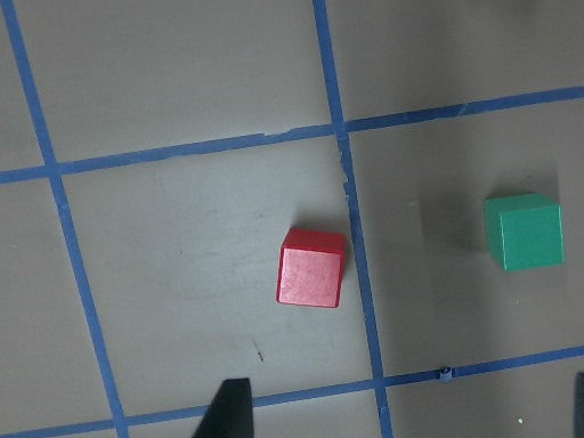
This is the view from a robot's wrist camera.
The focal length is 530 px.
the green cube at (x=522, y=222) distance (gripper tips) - 10.8 inches
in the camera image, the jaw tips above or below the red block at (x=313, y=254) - below
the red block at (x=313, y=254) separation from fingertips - 10.0 inches
